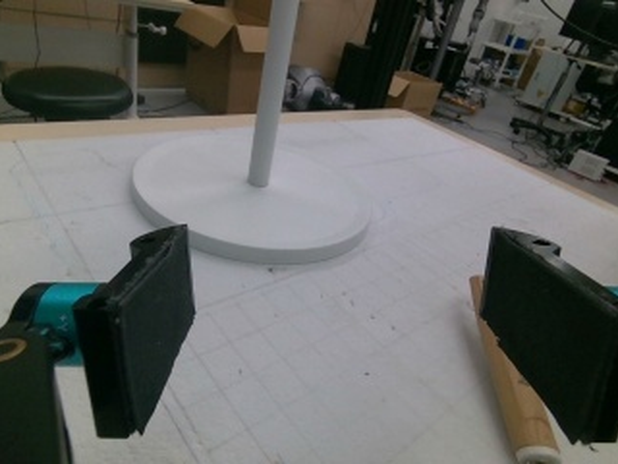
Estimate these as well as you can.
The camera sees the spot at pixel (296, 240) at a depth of 302mm.
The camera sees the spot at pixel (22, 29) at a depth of 1556mm.
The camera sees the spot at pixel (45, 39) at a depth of 1613mm.
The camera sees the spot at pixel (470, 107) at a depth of 3610mm.
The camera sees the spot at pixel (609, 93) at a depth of 3496mm.
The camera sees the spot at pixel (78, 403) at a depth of 177mm.
